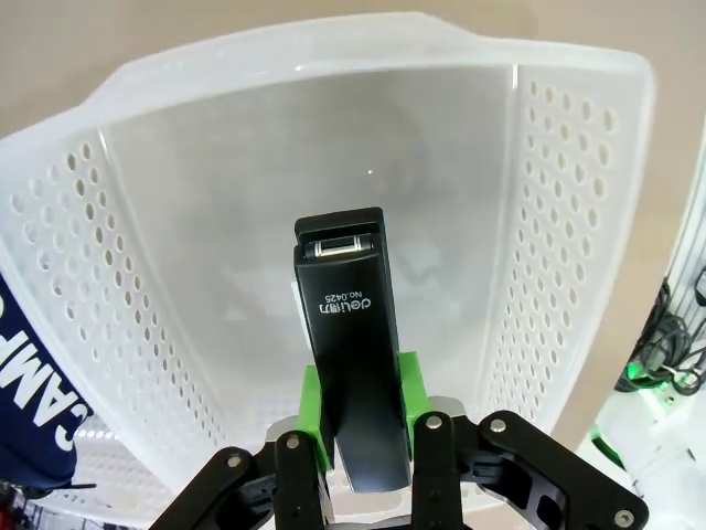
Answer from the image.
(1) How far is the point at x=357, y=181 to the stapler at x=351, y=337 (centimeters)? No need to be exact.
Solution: 8
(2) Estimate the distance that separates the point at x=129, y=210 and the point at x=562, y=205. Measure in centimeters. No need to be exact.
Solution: 19
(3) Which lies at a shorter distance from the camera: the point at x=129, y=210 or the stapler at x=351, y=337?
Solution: stapler at x=351, y=337
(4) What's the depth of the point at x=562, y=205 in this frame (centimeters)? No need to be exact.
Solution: 14
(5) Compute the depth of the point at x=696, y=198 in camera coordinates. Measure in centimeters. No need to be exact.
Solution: 34
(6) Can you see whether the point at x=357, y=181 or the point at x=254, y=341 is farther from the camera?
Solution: point at x=254, y=341
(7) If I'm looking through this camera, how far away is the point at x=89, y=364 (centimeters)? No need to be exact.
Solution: 14
